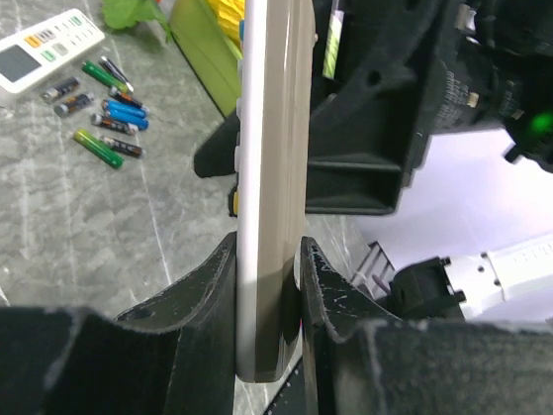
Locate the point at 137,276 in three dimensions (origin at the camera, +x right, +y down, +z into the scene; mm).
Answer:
(-108, 54, 305)

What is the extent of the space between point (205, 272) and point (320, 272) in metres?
0.031

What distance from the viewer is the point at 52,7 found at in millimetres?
378

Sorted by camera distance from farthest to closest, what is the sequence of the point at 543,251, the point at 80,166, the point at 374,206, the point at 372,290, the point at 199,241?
the point at 372,290, the point at 543,251, the point at 199,241, the point at 80,166, the point at 374,206

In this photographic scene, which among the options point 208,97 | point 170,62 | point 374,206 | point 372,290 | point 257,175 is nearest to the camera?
point 257,175

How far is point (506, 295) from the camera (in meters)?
0.423

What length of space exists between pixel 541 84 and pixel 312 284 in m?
0.230

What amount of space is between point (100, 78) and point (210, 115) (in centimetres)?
16.3

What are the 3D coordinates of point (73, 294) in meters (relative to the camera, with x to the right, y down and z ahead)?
(-0.134, 0.058, 0.261)

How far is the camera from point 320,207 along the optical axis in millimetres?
180

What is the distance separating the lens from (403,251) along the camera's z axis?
77.4cm

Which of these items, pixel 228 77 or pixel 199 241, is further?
pixel 228 77

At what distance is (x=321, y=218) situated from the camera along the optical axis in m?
0.635

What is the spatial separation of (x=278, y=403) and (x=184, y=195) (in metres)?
0.217

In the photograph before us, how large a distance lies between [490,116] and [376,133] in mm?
95

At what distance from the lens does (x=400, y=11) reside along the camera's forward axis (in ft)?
0.502

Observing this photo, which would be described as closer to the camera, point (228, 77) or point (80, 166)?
point (80, 166)

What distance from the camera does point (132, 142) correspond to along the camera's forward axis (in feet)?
1.228

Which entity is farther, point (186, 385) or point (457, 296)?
point (457, 296)

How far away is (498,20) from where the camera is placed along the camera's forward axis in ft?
0.653

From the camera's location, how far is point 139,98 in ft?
1.366

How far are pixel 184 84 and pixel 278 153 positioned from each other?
43.5cm

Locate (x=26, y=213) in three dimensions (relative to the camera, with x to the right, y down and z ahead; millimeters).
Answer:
(-166, 4, 262)
